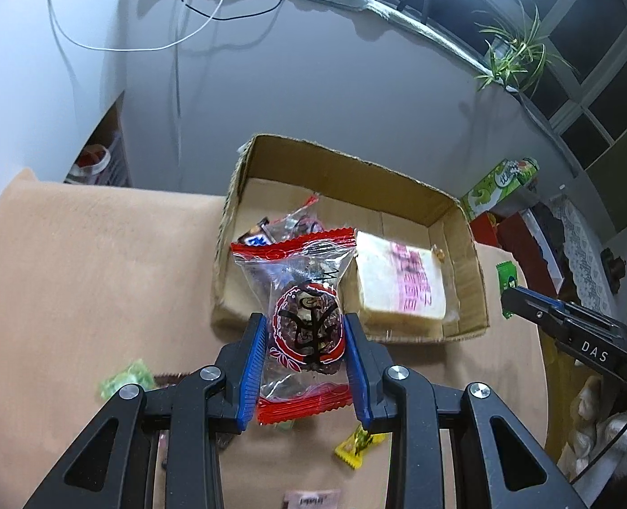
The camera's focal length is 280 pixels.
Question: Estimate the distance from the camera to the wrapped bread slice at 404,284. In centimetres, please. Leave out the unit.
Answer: 23.9

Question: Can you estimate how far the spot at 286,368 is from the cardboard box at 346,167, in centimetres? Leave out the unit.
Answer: 21.5

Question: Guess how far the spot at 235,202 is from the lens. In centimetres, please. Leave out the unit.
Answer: 23.1

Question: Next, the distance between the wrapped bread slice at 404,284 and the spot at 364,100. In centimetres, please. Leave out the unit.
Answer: 50.4

